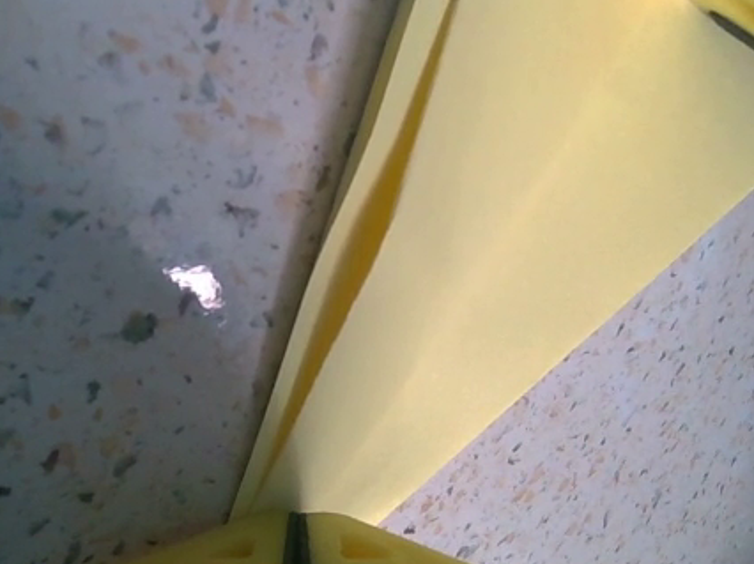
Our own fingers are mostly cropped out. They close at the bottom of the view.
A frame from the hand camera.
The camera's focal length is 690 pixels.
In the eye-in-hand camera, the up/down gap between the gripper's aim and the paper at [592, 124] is 5 centimetres up.
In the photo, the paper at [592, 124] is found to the right of the gripper.
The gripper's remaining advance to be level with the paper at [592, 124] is 3 centimetres.
